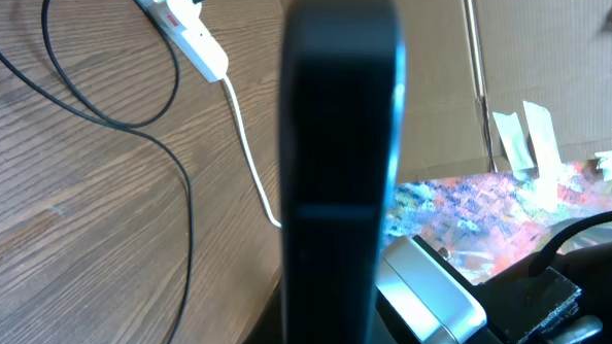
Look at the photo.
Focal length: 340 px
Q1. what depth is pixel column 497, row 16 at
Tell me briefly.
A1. From the lens, pixel column 497, row 16 is about 29.9 in away.

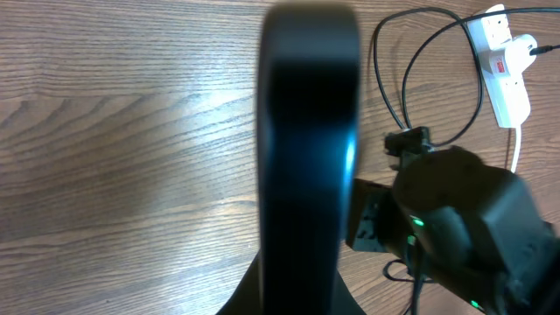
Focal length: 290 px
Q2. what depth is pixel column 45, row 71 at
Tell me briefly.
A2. From the lens, pixel column 45, row 71 is about 9.8 in away.

